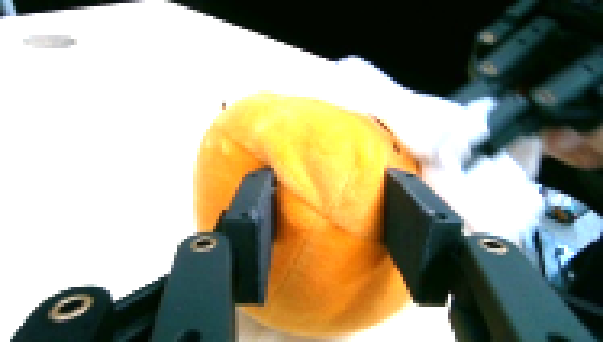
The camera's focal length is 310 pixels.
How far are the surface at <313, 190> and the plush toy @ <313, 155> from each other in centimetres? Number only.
1.1
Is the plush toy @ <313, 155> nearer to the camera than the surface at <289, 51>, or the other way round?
plush toy @ <313, 155>
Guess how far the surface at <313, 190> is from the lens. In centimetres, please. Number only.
9.4
